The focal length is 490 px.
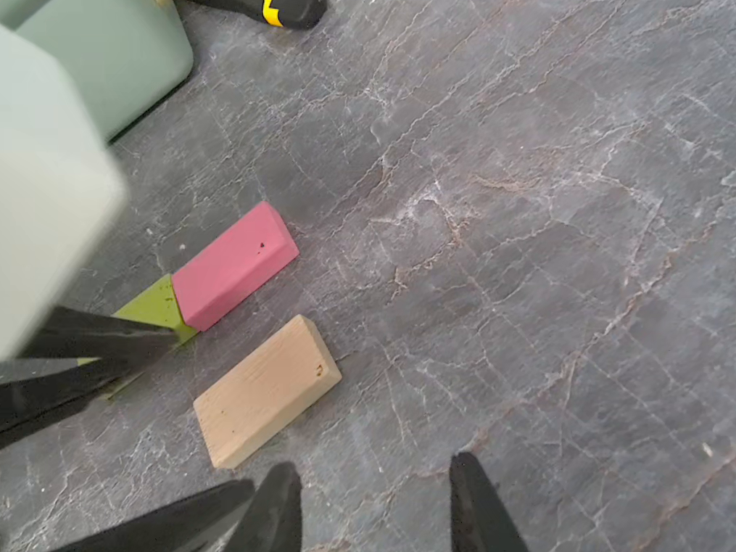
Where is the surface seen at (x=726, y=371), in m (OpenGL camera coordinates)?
(0.116, -0.028, -0.161)

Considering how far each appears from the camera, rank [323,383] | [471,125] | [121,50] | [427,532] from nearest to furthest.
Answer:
[427,532] < [323,383] < [471,125] < [121,50]

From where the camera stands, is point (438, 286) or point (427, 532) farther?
point (438, 286)

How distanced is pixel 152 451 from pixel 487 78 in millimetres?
228

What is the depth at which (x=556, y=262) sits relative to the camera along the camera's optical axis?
0.191 meters

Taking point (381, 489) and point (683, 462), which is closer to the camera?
point (683, 462)

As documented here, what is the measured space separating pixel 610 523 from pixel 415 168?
148 millimetres

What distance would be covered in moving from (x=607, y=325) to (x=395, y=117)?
134 millimetres

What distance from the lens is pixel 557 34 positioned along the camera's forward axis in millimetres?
222

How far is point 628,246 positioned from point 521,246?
3.9 centimetres

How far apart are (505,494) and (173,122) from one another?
0.899 feet

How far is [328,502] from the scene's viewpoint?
197 mm

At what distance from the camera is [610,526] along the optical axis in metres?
0.161

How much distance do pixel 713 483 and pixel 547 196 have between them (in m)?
0.106

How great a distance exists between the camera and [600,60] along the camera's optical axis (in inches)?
8.27

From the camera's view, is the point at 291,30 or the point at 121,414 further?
the point at 291,30

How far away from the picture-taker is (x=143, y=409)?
244mm

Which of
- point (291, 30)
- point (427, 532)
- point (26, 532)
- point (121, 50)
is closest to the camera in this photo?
point (427, 532)

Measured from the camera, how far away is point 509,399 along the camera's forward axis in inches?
7.20

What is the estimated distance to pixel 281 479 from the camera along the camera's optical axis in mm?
92

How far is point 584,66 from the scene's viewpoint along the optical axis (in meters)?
0.213

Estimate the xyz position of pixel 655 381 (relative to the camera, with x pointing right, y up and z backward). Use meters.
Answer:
(0.097, -0.032, -0.167)

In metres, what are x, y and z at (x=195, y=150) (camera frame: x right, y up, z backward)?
(-0.105, 0.072, -0.292)
